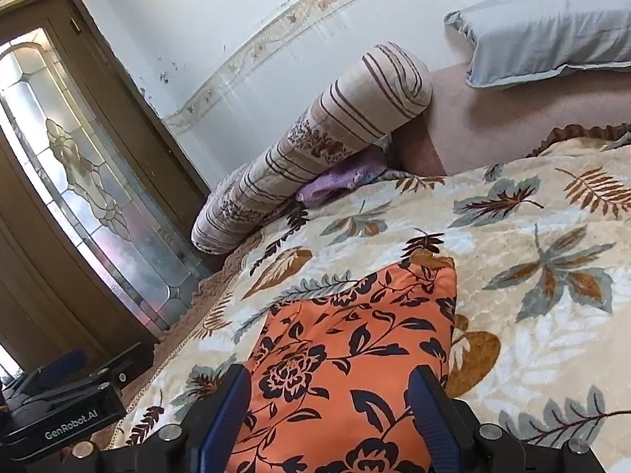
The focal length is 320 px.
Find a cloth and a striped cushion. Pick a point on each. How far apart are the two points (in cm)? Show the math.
Cloth: at (354, 172), depth ≈ 65.3 cm
Striped cushion: at (386, 90), depth ≈ 45.9 cm
Offset across the image ≈ 9.6 cm
Depth offset = 65.3 - 45.9 = 19.4 cm
Straight-line distance = √(offset across the image² + depth offset²) = √(9.6² + 19.4²) = 21.6 cm
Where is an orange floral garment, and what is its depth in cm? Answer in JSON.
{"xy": [328, 425], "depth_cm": 23.2}
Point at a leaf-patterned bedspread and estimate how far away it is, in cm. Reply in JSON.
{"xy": [596, 320], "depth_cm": 21.9}
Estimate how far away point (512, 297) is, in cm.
30.0
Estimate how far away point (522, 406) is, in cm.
21.0
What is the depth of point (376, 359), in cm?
26.2
